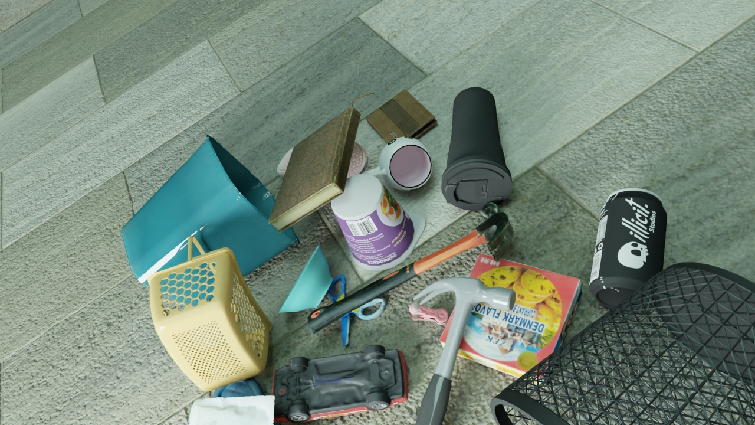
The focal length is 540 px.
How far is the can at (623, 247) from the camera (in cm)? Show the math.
Edge pixels: (630, 188), (611, 308)
Real span parallel to the image plane ≈ 15.5 cm
Span in pixels = √((630 − 611)² + (308 − 188)²) = 121 px
Distance from the camera = focal length × real span / span in pixels = 540 × 15.5 / 121 = 69.2 cm
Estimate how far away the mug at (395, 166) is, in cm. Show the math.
Edge pixels: (423, 144), (390, 186)
Real span parallel to the image plane ≈ 9.0 cm
Span in pixels = √((423 − 390)² + (186 − 144)²) = 53 px
Distance from the camera = focal length × real span / span in pixels = 540 × 9.0 / 53 = 91.7 cm
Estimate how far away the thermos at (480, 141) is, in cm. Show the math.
Edge pixels: (458, 93), (482, 209)
Real span parallel to the image plane ≈ 19.2 cm
Span in pixels = √((482 − 458)² + (209 − 93)²) = 118 px
Distance from the camera = focal length × real span / span in pixels = 540 × 19.2 / 118 = 87.9 cm
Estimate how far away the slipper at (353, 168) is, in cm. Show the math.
Edge pixels: (277, 167), (367, 158)
Real span parallel to the image plane ≈ 17.0 cm
Span in pixels = √((367 − 277)² + (167 − 158)²) = 90 px
Distance from the camera = focal length × real span / span in pixels = 540 × 17.0 / 90 = 102.0 cm
